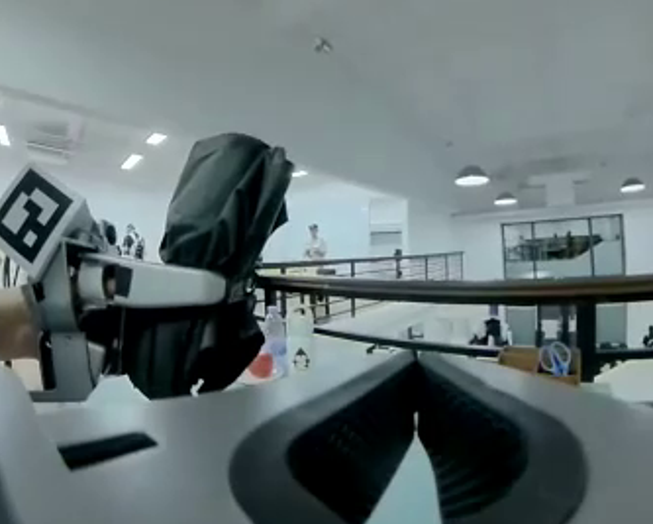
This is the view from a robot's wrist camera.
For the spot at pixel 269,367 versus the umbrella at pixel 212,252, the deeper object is the spot at pixel 269,367.
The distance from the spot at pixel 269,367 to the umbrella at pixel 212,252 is 2.6 feet.
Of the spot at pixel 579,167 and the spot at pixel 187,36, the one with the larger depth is the spot at pixel 579,167.
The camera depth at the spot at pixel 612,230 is 14.2 feet.
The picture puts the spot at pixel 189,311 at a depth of 0.7 feet.
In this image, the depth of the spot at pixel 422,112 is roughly 13.5 feet.
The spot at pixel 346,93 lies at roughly 11.8 feet from the camera.
